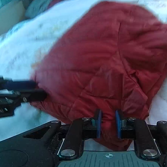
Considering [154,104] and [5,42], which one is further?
[5,42]

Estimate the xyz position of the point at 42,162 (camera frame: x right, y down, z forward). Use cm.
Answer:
(-1.9, 3.4, 5.2)

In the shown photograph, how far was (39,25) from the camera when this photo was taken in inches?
22.04

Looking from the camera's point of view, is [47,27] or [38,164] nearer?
[38,164]

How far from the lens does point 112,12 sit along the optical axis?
0.236m

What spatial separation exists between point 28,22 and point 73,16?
0.329 meters

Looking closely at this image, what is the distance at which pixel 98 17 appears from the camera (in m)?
0.239

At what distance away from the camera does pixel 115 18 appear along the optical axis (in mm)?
214

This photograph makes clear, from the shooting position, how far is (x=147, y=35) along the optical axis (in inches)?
6.70

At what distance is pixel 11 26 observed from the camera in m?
1.572

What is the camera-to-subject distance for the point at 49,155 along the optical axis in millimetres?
55

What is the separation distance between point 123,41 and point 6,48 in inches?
20.90

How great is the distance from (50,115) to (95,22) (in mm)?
176

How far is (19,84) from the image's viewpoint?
229 millimetres

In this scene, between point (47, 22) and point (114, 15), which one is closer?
point (114, 15)

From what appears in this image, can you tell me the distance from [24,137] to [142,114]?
11.9 cm

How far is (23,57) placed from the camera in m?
0.404

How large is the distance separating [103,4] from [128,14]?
99 mm

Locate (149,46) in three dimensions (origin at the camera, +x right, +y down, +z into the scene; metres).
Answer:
(0.084, -0.047, 0.160)

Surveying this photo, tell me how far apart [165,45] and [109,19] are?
11.0cm

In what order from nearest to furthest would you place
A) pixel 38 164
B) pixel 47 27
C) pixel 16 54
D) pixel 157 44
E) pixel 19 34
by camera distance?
pixel 38 164
pixel 157 44
pixel 16 54
pixel 47 27
pixel 19 34

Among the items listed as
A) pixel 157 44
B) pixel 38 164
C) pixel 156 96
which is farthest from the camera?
pixel 156 96

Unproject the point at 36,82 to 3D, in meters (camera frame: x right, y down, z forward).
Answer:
(-0.088, -0.001, 0.249)
